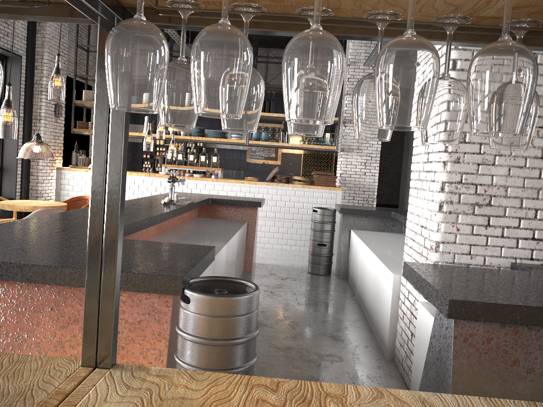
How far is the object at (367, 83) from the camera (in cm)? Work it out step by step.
Edges: (380, 10), (371, 140)
Real size ≈ 28.5 cm
Size in the image = √((380 − 371)² + (140 − 10)²) = 130 px
Focal length ≈ 470 px
Depth = focal length × real size / size in the image = 470 × 28.5 / 130 = 103.0 cm
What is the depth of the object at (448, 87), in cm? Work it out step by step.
Edges: (454, 14), (442, 143)
Real size ≈ 28.1 cm
Size in the image = √((454 − 442)² + (143 − 14)²) = 130 px
Depth = focal length × real size / size in the image = 470 × 28.1 / 130 = 101.6 cm
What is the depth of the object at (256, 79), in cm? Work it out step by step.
Edges: (250, 3), (240, 132)
Real size ≈ 28.7 cm
Size in the image = √((250 − 240)² + (132 − 3)²) = 129 px
Depth = focal length × real size / size in the image = 470 × 28.7 / 129 = 104.6 cm
